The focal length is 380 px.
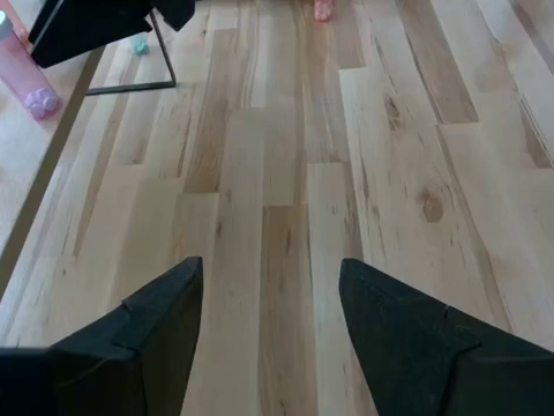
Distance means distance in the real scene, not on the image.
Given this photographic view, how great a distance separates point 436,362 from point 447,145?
361 mm

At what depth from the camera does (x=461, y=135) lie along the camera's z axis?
39.0 centimetres

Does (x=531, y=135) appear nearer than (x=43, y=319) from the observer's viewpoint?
No

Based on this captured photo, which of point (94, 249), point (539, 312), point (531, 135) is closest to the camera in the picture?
point (539, 312)

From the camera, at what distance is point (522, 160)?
0.369 m

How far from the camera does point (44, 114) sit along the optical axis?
9.45 inches

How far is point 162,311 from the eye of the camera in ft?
0.226

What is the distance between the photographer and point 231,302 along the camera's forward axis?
31.5cm

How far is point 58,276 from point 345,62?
40.1 cm

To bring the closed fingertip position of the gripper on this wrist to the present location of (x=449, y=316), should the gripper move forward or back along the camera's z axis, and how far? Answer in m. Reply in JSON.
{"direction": "back", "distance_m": 0.036}

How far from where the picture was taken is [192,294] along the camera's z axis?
8.6 centimetres

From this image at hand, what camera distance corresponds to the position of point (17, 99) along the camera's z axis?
252 millimetres

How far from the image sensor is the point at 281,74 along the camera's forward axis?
46.8 cm

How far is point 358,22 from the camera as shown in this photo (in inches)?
20.08

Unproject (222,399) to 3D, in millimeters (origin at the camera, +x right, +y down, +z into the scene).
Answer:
(-41, 143, 275)

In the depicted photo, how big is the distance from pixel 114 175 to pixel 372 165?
10.81 inches

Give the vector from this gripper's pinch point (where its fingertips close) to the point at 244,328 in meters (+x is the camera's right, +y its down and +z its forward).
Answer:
(-0.028, 0.078, 0.192)

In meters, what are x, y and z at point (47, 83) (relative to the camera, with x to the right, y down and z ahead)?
(-0.158, -0.086, 0.244)

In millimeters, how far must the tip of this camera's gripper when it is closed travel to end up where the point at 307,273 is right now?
218

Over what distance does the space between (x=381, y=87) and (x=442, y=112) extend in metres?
0.073

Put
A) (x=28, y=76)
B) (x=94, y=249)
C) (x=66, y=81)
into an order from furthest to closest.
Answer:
1. (x=94, y=249)
2. (x=66, y=81)
3. (x=28, y=76)

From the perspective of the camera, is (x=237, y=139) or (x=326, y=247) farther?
(x=237, y=139)

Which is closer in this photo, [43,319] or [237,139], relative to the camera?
[43,319]

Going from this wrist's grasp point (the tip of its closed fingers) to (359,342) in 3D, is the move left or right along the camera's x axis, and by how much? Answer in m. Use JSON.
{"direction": "right", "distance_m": 0.020}

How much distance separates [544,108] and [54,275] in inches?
20.22

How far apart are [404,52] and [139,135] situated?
33.6 cm

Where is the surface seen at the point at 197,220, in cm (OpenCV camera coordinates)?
(-7.8, 1.2, 36.1)
